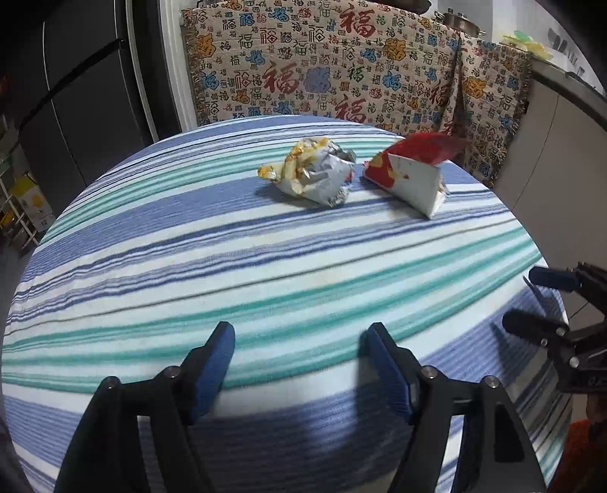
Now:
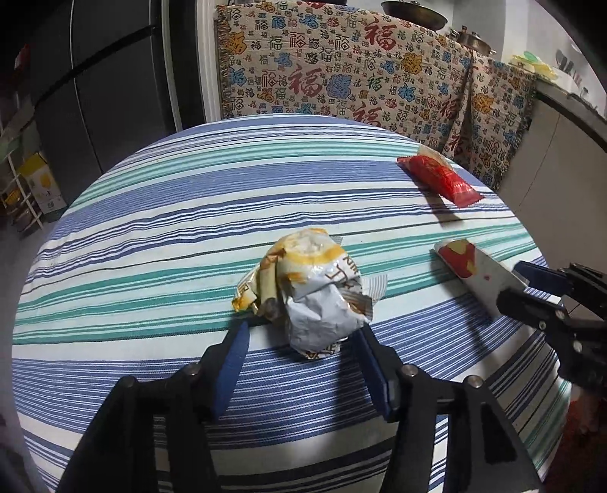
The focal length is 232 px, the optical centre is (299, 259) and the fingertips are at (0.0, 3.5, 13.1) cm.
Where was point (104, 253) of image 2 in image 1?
[55, 303]
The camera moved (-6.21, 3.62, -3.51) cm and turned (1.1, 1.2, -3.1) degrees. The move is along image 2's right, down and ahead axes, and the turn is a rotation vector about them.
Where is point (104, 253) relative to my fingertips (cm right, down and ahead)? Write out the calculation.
Same point in image 1: (55, 303)
Lens distortion: too large to triangulate
Depth ~ 15.0 cm
Right of the camera ~ -17.1 cm
Down from the camera ~ -0.5 cm
Offset = (right, down, depth) - fingertips = (-17.1, -0.5, 15.0) - (0.0, 3.5, 13.1) = (-17.1, -4.0, 1.9) cm
Between the fingers? no
